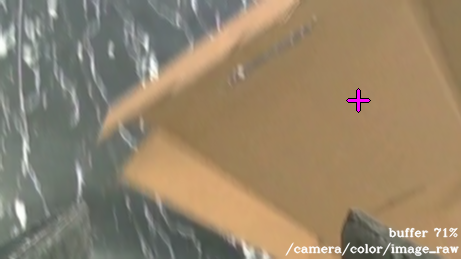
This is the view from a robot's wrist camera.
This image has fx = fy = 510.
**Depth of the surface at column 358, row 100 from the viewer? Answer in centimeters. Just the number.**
26.3

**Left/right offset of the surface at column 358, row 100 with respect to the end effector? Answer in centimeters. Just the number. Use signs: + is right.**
7.3

